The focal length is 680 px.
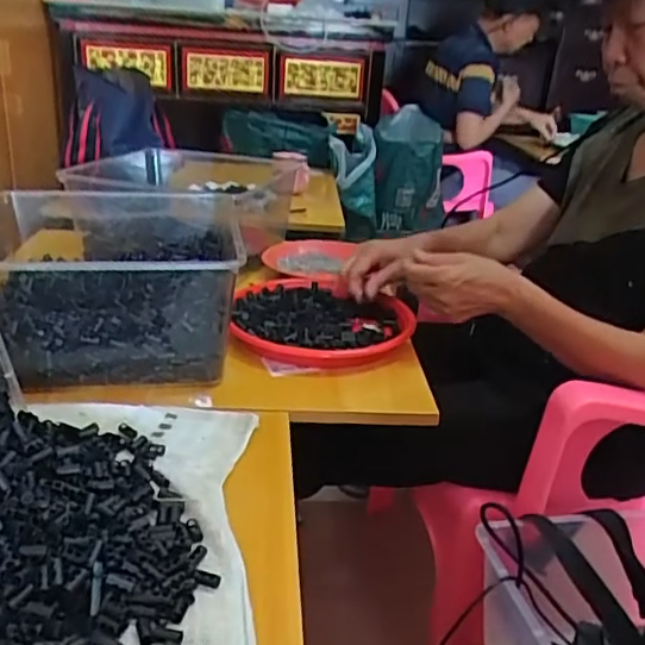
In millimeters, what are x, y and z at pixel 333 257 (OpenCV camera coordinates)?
(18, -104, 1081)

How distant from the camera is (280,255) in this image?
3.533 feet

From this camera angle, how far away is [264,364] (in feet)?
2.503

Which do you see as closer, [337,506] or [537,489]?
[537,489]

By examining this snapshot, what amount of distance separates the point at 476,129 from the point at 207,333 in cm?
191.9

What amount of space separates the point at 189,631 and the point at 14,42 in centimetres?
182.6

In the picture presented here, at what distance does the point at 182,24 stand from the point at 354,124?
0.624 metres

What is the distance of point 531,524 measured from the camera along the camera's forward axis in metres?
0.755

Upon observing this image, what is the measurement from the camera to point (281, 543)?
20.76 inches

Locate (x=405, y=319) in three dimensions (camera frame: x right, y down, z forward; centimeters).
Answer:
(10.6, -0.4, 86.7)

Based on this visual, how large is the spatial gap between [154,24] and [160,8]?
0.053m

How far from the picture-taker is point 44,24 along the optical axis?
1760 millimetres

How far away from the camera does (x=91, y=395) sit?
0.675 m

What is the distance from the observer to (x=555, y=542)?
72.3 centimetres

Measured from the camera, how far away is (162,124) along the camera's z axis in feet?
4.247

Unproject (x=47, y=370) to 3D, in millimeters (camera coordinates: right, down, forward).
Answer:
(-274, 48, 673)

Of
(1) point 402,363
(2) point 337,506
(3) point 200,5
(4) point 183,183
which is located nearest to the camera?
(1) point 402,363

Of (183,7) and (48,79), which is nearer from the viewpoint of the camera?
(48,79)

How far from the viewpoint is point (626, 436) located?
0.800m

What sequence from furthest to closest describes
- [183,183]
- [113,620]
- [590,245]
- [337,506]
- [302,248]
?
1. [183,183]
2. [337,506]
3. [302,248]
4. [590,245]
5. [113,620]

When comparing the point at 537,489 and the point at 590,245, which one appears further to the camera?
the point at 590,245

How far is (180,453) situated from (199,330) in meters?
0.141

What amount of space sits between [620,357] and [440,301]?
234 millimetres
